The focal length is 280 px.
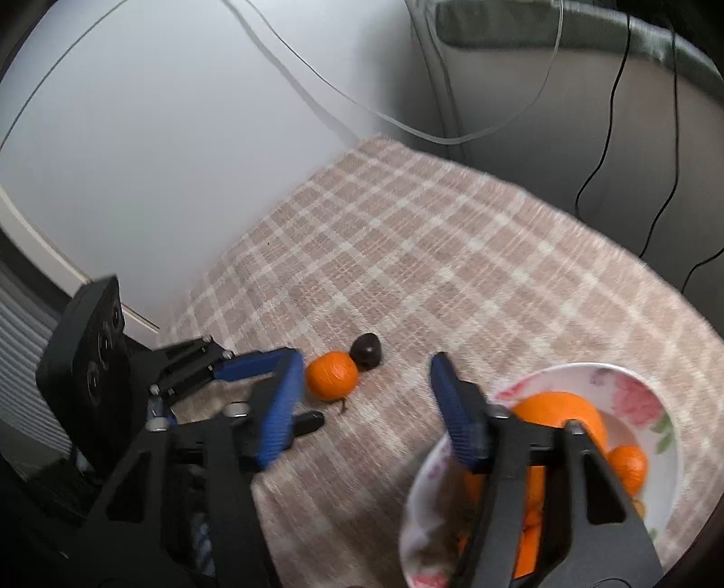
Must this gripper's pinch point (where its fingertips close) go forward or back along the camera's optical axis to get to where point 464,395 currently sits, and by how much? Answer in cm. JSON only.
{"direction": "back", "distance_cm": 4.4}

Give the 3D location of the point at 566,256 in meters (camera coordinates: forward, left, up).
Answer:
(0.187, -0.170, 0.025)

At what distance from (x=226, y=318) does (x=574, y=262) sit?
13.54 inches

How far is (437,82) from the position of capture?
37.2 centimetres

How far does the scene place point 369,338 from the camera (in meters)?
0.20

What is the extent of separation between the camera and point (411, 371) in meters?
0.19

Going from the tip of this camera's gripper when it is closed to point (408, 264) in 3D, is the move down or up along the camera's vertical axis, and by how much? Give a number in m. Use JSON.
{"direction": "up", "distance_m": 0.055}

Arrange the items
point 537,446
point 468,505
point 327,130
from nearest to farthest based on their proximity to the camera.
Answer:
point 537,446
point 468,505
point 327,130

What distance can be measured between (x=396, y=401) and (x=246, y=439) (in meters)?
0.13

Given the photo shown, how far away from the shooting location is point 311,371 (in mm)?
182

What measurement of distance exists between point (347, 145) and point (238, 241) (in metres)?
0.21

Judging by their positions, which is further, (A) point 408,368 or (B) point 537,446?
(A) point 408,368

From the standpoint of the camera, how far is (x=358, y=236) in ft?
0.92

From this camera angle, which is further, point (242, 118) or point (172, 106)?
point (242, 118)

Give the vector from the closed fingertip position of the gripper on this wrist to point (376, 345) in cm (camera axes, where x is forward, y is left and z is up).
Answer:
(6.6, -0.8, -0.6)

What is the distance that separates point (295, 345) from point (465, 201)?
0.692ft

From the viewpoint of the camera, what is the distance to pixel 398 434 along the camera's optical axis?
16.5cm

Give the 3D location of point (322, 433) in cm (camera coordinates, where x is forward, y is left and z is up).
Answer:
(17.9, 3.0, -10.7)

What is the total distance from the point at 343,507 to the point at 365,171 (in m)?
0.36

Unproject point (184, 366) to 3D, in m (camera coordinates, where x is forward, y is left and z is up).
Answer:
(0.170, 0.134, -0.060)

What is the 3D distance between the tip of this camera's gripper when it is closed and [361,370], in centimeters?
7.4

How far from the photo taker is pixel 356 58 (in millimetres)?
298

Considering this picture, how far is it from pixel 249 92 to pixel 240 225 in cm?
18.6

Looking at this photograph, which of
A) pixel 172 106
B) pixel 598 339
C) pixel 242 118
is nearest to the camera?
pixel 598 339

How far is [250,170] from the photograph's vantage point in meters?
0.33

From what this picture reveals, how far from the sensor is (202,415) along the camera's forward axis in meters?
0.22

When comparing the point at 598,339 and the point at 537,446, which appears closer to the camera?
the point at 537,446
